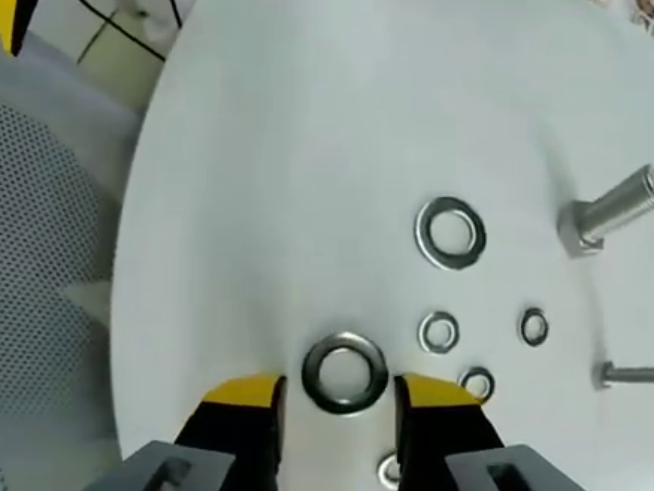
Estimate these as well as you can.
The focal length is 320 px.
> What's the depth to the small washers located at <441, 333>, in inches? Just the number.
5
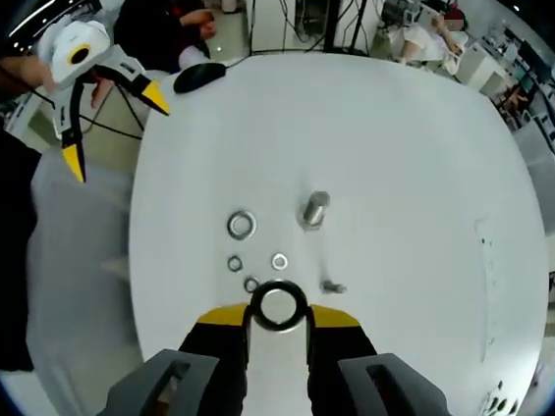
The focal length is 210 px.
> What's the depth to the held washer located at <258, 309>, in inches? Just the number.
5
